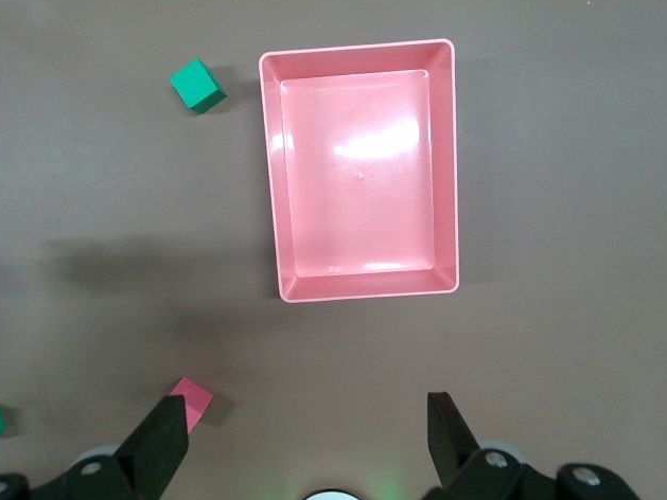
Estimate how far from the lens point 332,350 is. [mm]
~671 mm
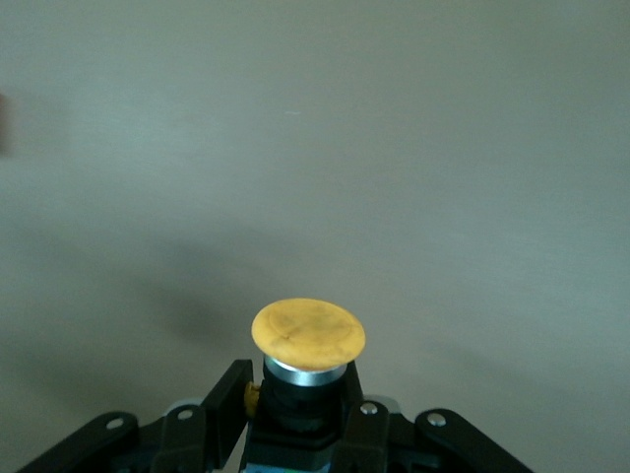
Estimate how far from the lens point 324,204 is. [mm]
~333 mm
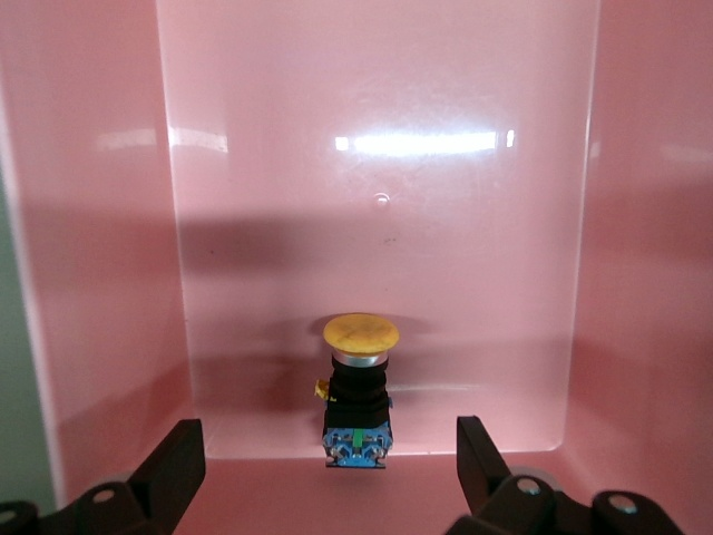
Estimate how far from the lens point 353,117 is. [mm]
~216 mm
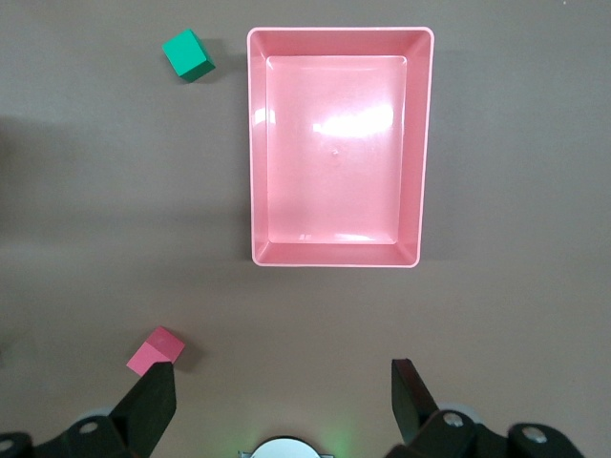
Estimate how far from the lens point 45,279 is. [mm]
~660 mm
